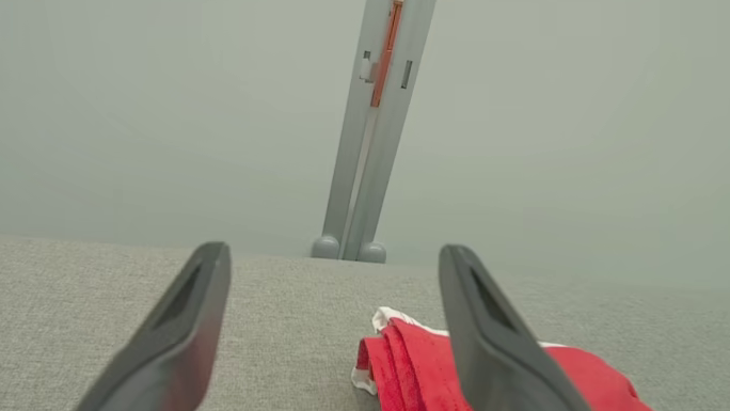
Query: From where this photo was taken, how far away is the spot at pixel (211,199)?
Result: Around 691 millimetres.
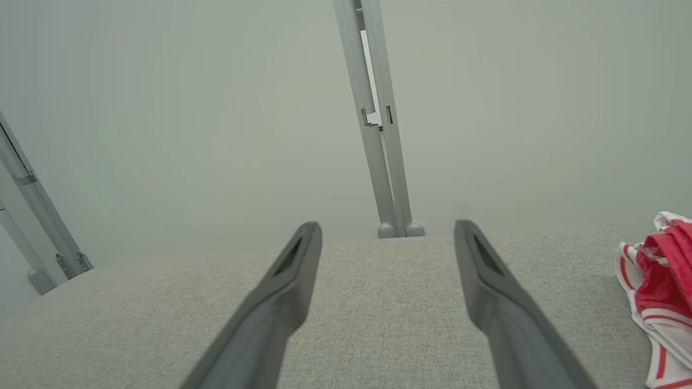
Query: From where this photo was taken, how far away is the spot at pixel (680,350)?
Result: Around 187 millimetres.
